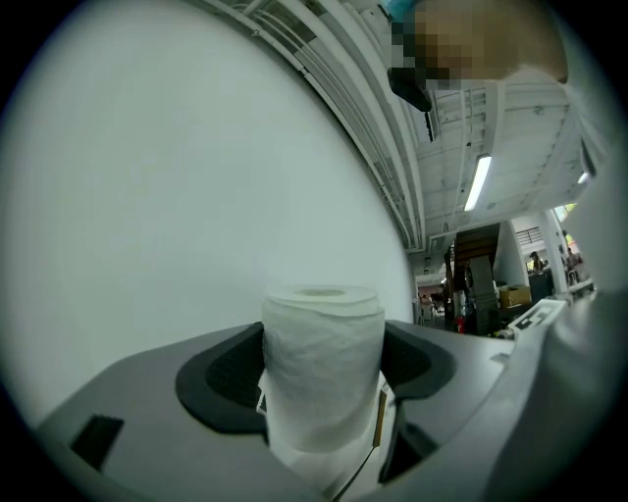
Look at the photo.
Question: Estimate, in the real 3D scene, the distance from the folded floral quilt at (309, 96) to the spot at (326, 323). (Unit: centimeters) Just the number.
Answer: Folded floral quilt not found

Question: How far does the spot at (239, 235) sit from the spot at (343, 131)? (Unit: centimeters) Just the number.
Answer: 143.2

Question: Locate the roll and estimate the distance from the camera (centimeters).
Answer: (321, 363), 7.4 cm

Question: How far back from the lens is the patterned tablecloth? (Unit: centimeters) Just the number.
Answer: No patterned tablecloth in this image

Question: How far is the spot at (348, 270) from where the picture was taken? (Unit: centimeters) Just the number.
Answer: 60.6

